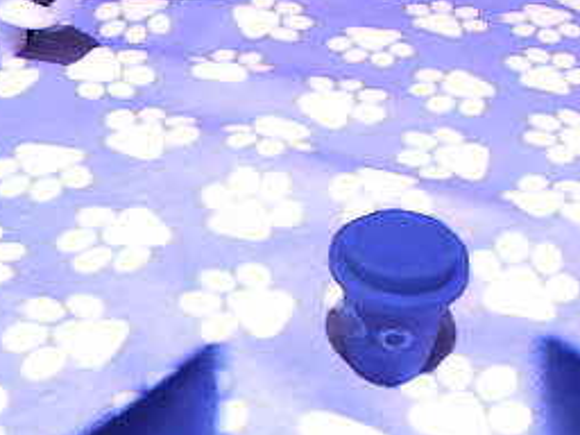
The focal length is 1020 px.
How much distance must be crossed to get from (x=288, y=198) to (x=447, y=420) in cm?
9.8

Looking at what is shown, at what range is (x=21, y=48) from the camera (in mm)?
401

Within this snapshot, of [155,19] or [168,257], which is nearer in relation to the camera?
[168,257]

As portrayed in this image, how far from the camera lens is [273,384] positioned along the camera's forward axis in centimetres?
27.8

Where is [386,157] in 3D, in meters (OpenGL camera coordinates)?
(0.034, 0.021, -0.356)

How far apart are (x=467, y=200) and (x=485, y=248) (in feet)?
0.071

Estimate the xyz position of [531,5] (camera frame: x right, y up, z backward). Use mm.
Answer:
(107, 94, -443)

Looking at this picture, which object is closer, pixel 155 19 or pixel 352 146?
pixel 352 146

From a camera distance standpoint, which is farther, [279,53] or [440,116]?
[279,53]

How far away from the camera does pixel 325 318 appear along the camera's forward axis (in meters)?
0.297

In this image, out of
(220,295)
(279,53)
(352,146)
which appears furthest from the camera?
(279,53)

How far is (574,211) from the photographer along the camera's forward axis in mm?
332

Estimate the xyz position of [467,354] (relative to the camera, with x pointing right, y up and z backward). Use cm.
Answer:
(5.0, -3.8, -28.7)

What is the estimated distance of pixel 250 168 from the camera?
0.346 m

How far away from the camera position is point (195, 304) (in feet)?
0.985

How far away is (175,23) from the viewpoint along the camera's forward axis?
1.380 feet

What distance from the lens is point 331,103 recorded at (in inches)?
14.97

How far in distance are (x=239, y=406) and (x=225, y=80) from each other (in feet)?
0.510

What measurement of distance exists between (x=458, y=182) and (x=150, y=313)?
0.115 meters

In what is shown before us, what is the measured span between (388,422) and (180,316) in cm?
6.8

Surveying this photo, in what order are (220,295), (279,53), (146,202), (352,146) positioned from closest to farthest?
(220,295), (146,202), (352,146), (279,53)

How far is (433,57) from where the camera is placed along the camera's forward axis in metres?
0.407

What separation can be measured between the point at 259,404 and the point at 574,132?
0.168 m
